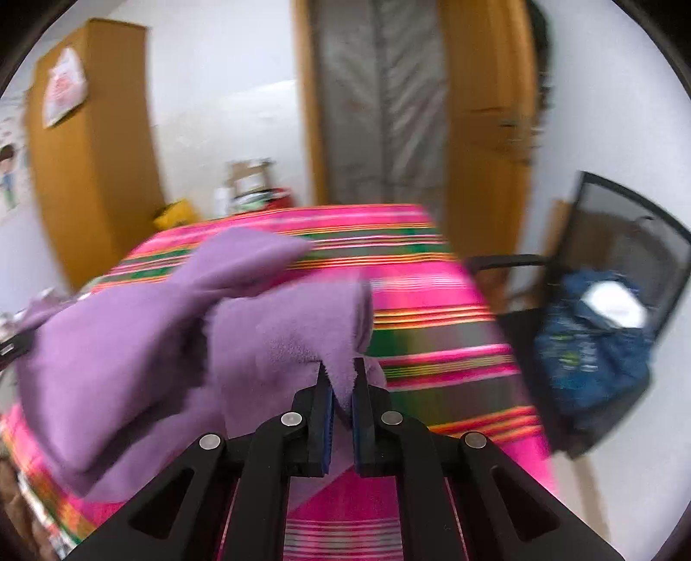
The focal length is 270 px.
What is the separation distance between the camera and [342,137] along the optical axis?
56.69 inches

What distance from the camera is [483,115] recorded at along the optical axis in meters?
0.859

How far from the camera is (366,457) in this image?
0.208 ft

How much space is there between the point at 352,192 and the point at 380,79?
0.797 m

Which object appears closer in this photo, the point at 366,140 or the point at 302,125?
the point at 302,125

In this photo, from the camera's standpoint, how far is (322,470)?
64 mm

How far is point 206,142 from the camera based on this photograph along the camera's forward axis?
118.0cm

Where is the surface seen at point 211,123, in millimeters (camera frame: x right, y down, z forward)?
(-736, -960, 1118)

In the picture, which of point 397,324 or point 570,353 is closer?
point 397,324

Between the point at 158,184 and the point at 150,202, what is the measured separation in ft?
0.471

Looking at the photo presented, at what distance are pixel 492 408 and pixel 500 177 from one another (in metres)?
1.019

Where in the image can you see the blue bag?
[591, 341]

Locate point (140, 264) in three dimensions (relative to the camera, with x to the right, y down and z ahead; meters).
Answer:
(-0.482, -0.075, 0.493)

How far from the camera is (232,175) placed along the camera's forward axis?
1.250 m

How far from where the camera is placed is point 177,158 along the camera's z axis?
1.214m

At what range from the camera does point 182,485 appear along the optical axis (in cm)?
4.8

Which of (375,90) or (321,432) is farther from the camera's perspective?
(375,90)

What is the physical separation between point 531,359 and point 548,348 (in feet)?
0.183
